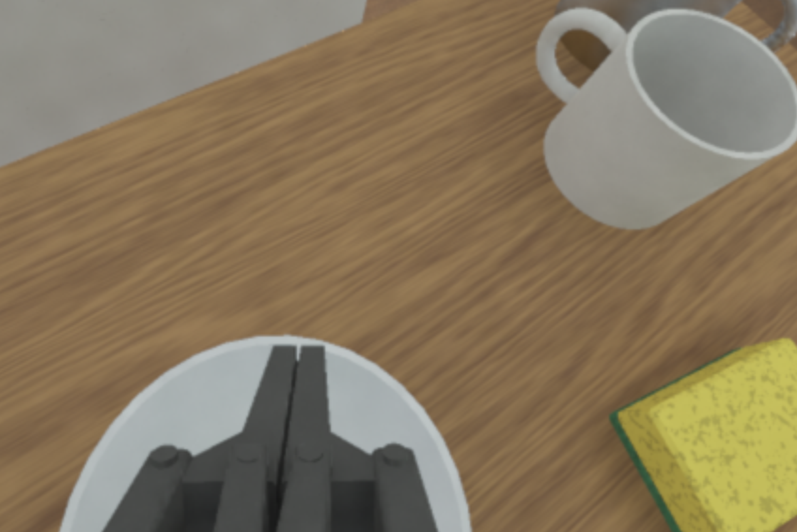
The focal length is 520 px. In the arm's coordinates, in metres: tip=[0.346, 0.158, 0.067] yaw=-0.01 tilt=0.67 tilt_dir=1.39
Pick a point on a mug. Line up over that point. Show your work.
Mug: at (690, 85)
Where the gripper would land if lowered straight down: (286, 397)
Error right in the picture ~ 0.217 m
Error up in the picture ~ 0.162 m
Picture right, in the arm's axes = (cos(yaw), sin(yaw)) = (cos(-0.01), sin(-0.01)) = (1.000, -0.010)
Picture up, in the arm's axes = (-sin(yaw), cos(yaw)) = (0.010, 1.000)
Move = error right * picture right + error up * picture up = 0.217 * (1.000, -0.010) + 0.162 * (0.010, 1.000) = (0.219, 0.160) m
Goal = tip + move = (0.346, 0.158) + (0.219, 0.160) = (0.565, 0.318) m
Distance to move = sqrt(0.219**2 + 0.160**2) = 0.271 m
Lined up before the move (within 0.02 m)? 0.271 >= 0.02, so no
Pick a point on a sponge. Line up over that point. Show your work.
Sponge: at (739, 446)
Where the gripper would land if lowered straight down: (286, 397)
Error right in the picture ~ 0.187 m
Error up in the picture ~ -0.020 m
Picture right, in the arm's axes = (cos(yaw), sin(yaw)) = (cos(-0.01), sin(-0.01)) = (1.000, -0.010)
Picture up, in the arm's axes = (-sin(yaw), cos(yaw)) = (0.010, 1.000)
Move = error right * picture right + error up * picture up = 0.187 * (1.000, -0.010) + (-0.020) * (0.010, 1.000) = (0.187, -0.022) m
Goal = tip + move = (0.346, 0.158) + (0.187, -0.022) = (0.533, 0.136) m
Distance to move = sqrt(0.187**2 + (-0.022)**2) = 0.188 m
Lined up before the move (within 0.02 m)? 0.188 >= 0.02, so no
